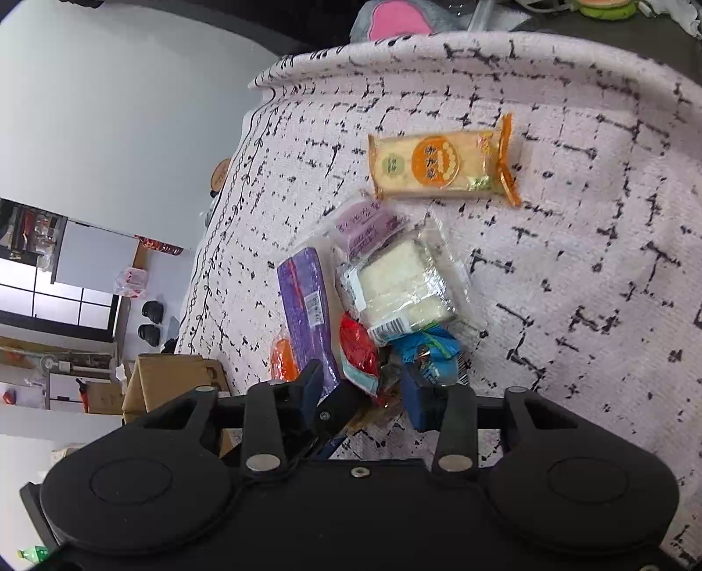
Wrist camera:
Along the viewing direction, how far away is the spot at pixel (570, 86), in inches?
4.9
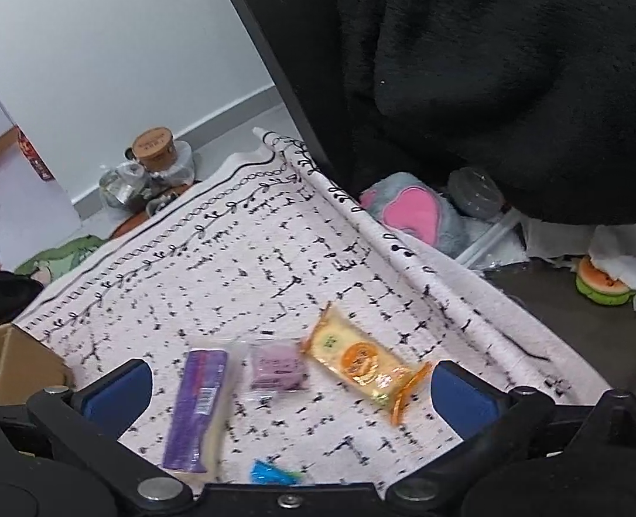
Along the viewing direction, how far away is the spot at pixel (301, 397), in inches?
13.0
